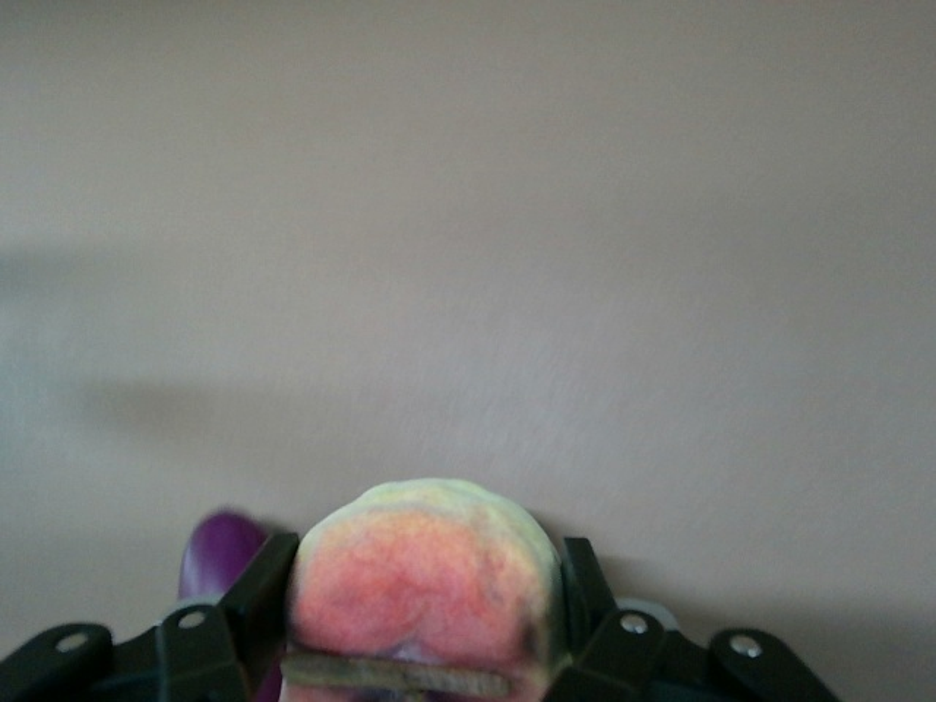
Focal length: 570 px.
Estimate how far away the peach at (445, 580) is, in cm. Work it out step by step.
Physical size ~ 6.5 cm
Opposite edges: (301, 544), (563, 610)
Apparent size = sqrt((563 - 301)**2 + (610 - 544)**2) = 270 px
Depth = focal length * physical size / apparent size = 570 * 6.5 / 270 = 13.7 cm
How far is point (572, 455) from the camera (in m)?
0.194
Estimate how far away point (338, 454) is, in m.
0.219
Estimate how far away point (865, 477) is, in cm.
16.8
